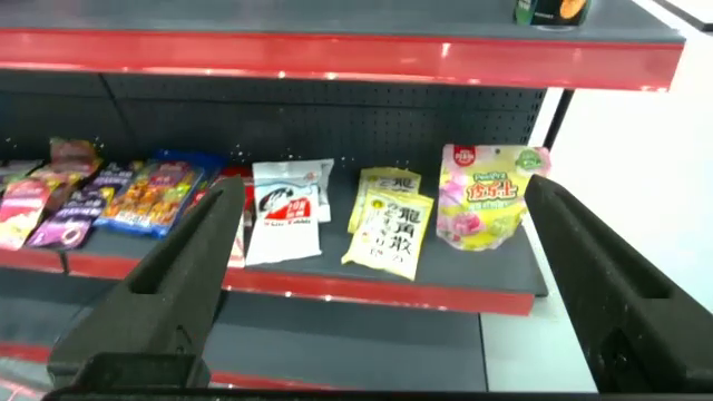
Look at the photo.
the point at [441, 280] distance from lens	633 mm
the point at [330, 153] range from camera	801 mm
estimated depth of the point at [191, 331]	86 mm
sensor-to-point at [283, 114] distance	746 mm
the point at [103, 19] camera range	369 mm
